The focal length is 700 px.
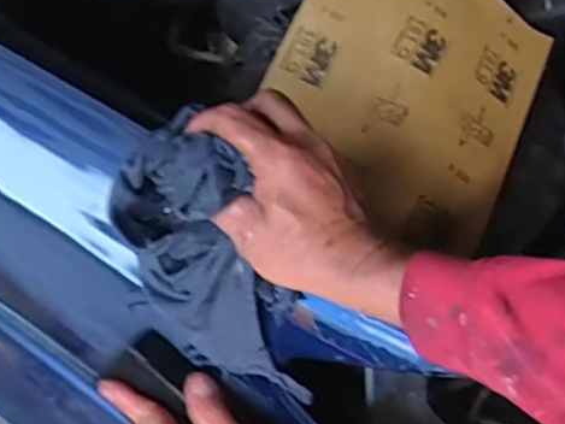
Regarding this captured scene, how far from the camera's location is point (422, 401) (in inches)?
23.82

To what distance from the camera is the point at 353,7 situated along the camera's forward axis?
0.628m

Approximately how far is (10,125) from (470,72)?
0.389 meters

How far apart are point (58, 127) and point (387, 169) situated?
26.8cm

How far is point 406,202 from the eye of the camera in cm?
56.8

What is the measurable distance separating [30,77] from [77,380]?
252 millimetres

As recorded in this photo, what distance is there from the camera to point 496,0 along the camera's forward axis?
668mm

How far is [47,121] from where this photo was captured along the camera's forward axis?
0.510 meters

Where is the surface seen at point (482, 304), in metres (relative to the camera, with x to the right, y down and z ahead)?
(0.097, 0.045, 0.338)

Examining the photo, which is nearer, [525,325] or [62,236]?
[525,325]

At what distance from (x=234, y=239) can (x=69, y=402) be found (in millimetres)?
293

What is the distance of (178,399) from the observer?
0.509m

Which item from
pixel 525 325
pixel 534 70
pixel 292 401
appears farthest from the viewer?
pixel 534 70

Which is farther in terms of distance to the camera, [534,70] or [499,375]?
[534,70]

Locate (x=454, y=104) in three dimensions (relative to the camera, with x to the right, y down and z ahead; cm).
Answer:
(15.0, -9.3, 60.8)

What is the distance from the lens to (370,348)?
1.505 ft

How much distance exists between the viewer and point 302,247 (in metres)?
0.391

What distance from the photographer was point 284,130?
420 millimetres

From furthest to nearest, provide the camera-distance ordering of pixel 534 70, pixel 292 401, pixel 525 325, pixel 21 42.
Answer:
pixel 534 70
pixel 21 42
pixel 292 401
pixel 525 325

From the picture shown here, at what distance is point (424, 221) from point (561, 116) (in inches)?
9.34

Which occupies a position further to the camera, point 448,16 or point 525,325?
point 448,16

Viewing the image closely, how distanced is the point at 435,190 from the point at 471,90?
104 millimetres

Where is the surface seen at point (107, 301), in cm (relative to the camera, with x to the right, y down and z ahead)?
(-13.3, 6.9, 54.3)
